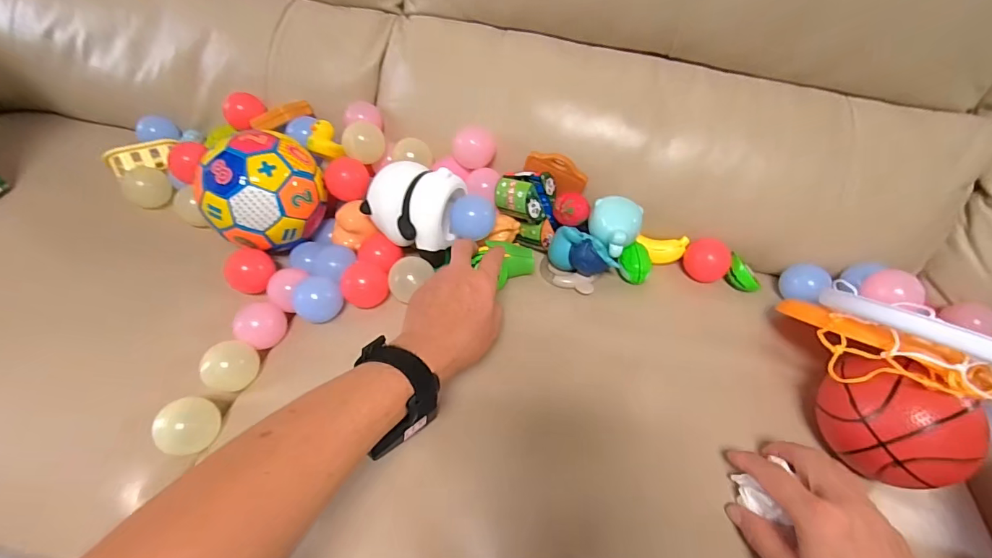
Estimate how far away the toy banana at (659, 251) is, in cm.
58.3
